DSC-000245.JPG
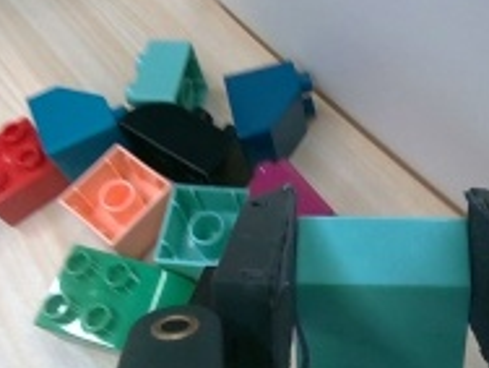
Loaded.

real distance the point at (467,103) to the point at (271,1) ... 4 in
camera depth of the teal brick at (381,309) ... 4 in
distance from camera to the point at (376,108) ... 8 in
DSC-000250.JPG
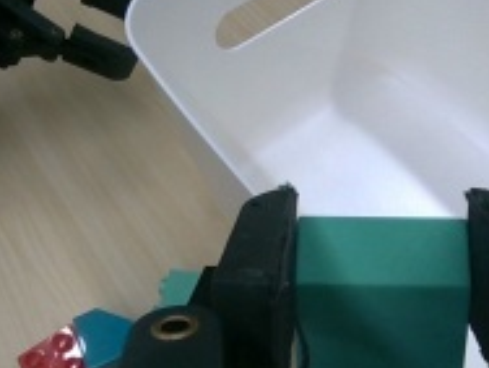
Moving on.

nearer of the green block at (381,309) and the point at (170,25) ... the green block at (381,309)
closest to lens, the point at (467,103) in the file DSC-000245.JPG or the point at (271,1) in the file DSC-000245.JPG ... the point at (467,103) in the file DSC-000245.JPG
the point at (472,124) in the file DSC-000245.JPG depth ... 6 in
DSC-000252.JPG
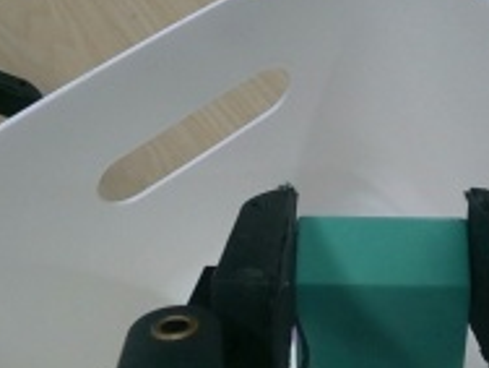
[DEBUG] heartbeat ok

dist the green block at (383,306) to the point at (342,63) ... 6 in
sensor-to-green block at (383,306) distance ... 4 in
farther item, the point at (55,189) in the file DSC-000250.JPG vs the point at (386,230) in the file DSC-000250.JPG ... the point at (55,189) in the file DSC-000250.JPG
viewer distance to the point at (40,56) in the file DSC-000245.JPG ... 12 in
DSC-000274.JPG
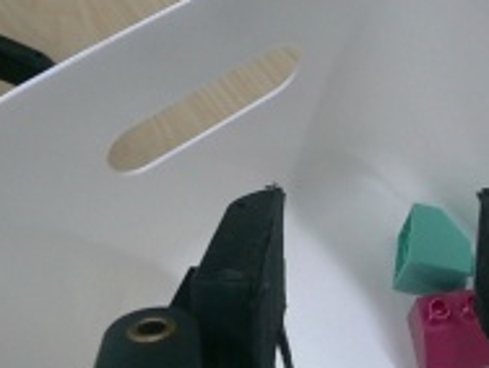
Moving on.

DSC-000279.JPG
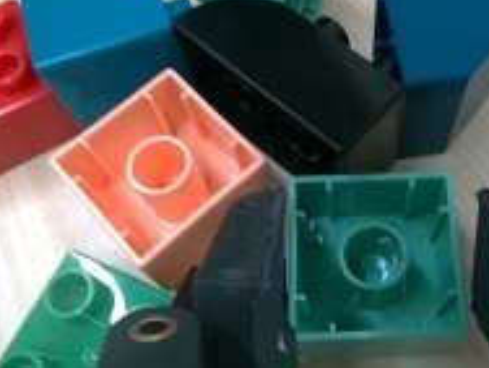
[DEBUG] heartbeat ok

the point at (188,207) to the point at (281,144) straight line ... 1 in
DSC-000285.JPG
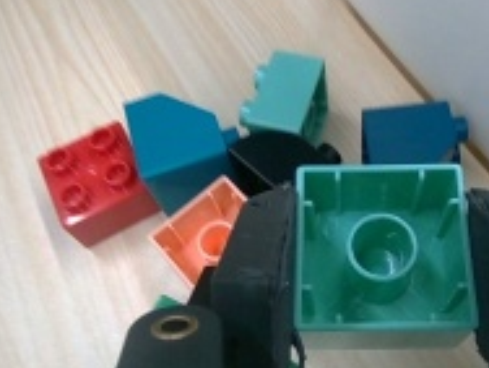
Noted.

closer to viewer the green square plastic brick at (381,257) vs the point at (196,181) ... the green square plastic brick at (381,257)
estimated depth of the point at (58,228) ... 9 in
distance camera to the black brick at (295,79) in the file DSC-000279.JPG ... 4 in
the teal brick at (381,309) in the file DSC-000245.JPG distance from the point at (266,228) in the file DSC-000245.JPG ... 1 in
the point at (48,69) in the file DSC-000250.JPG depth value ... 18 in
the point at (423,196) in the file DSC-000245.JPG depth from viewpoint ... 9 in
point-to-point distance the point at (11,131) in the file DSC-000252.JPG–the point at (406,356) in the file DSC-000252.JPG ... 5 in
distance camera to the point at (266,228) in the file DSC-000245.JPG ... 3 in
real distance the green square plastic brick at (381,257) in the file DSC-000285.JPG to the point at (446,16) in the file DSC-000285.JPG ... 4 in
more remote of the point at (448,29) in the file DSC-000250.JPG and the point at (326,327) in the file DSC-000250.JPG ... the point at (448,29) in the file DSC-000250.JPG
